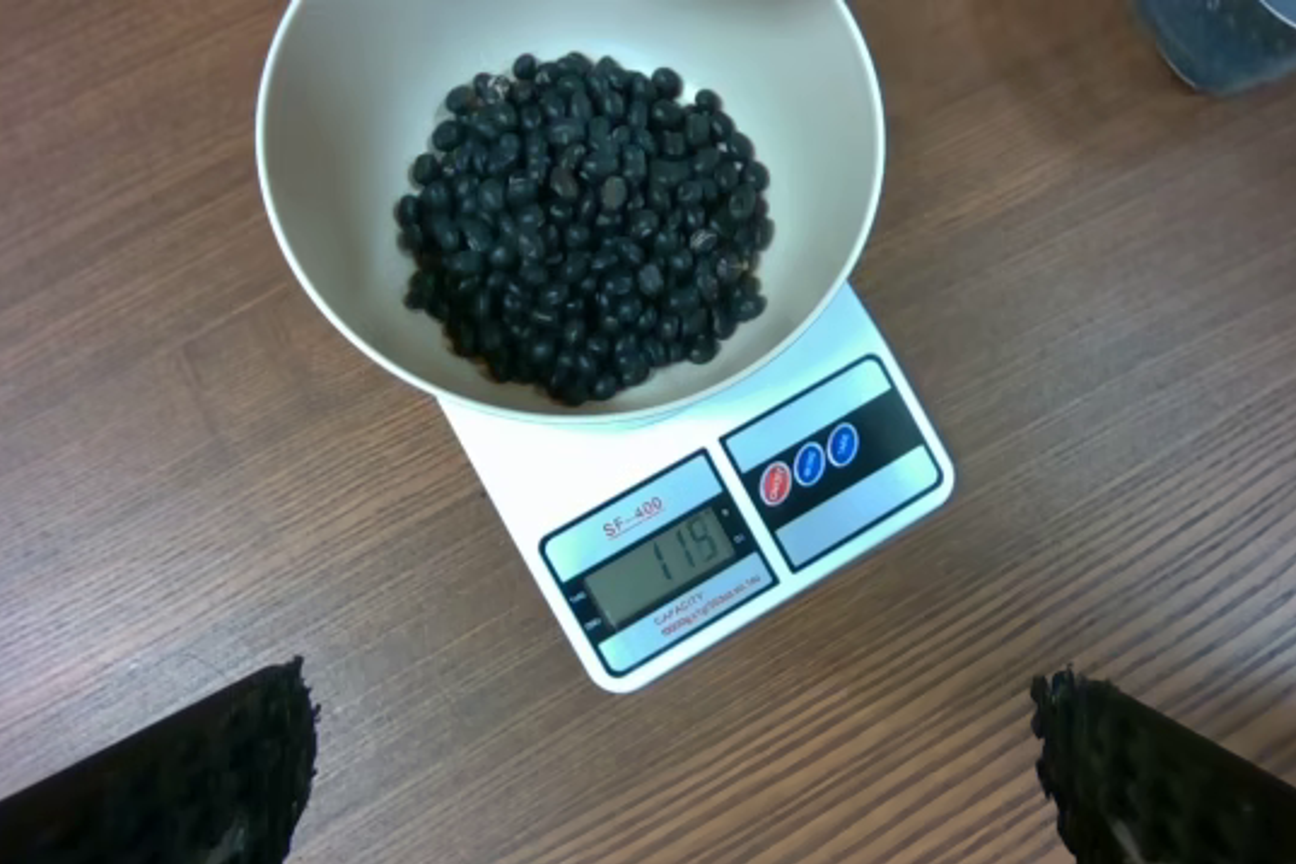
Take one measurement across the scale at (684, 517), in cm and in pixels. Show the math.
Real size: about 15.2 cm
Opposite edges: (524, 554), (889, 351)
Size in the image = sqrt((889 - 524)^2 + (554 - 351)^2) = 418 px
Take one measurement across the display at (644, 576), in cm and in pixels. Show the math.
Real size: about 5.1 cm
Opposite edges: (597, 605), (723, 529)
Size in the image = sqrt((723 - 597)^2 + (605 - 529)^2) = 147 px
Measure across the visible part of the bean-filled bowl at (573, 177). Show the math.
Real size: about 15.8 cm
Opposite edges: (269, 211), (874, 211)
Size in the image = 874 - 269 = 605 px
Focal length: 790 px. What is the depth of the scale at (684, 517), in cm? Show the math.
Distance from the camera = focal length * real size / size in the image = 790 * 15.2 / 418 = 28.7 cm
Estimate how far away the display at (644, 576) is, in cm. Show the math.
Distance from the camera = focal length * real size / size in the image = 790 * 5.1 / 147 = 27.4 cm
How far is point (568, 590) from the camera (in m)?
0.271
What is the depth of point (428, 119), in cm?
26.7
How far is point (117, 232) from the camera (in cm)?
29.9
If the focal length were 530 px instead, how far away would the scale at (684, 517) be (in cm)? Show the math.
Distance from the camera = focal length * real size / size in the image = 530 * 15.2 / 418 = 19.3 cm
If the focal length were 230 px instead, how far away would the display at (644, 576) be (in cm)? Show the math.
Distance from the camera = focal length * real size / size in the image = 230 * 5.1 / 147 = 8.0 cm
